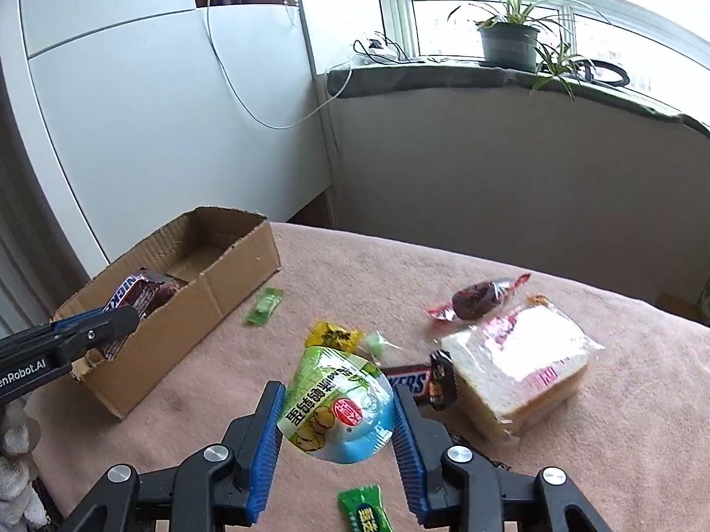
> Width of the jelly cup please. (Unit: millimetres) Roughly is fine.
Something like 37 mm.
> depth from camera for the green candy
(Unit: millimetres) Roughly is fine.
162 mm from the camera.
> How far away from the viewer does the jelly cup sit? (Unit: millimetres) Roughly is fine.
I'd estimate 100 mm.
